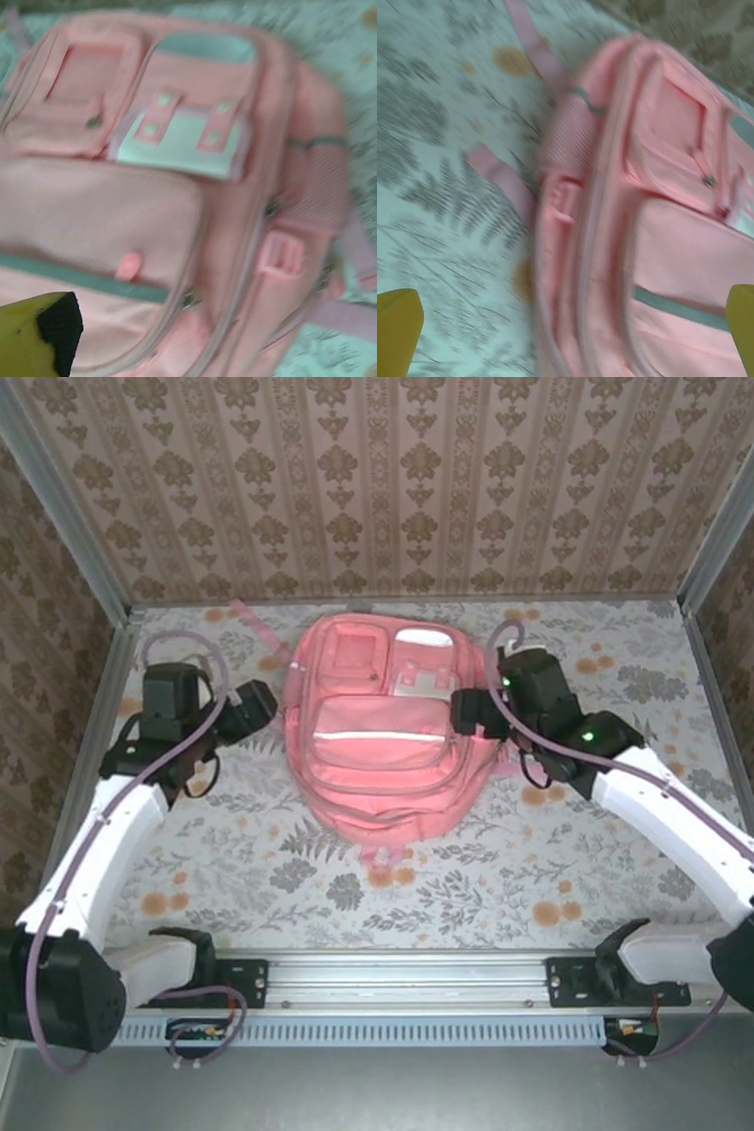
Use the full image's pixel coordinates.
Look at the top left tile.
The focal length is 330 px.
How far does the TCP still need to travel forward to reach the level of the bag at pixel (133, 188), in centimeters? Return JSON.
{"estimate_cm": 16.7}
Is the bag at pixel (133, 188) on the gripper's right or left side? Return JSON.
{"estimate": "left"}
